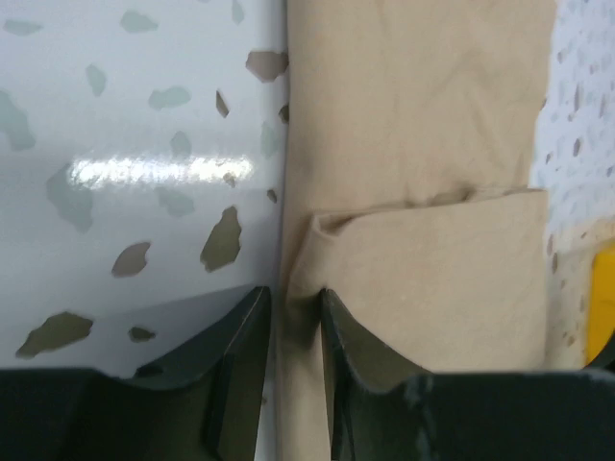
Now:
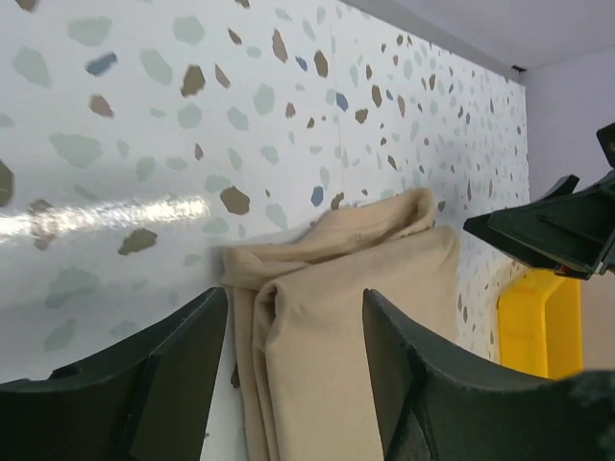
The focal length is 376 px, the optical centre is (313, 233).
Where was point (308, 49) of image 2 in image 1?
out of view
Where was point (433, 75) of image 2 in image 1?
out of view
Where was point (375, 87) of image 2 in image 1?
out of view
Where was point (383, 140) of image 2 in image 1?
out of view
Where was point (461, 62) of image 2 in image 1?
out of view
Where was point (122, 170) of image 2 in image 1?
out of view
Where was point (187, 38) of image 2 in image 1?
out of view
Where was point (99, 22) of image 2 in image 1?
out of view
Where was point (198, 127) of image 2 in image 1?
out of view
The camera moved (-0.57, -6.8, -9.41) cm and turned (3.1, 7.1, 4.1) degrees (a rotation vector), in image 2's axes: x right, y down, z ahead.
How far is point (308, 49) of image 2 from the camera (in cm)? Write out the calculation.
In image 1: out of view, so can't triangulate
Estimated depth: about 26.9 cm
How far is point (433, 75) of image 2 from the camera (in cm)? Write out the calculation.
In image 1: out of view, so can't triangulate
Estimated depth: about 40.3 cm
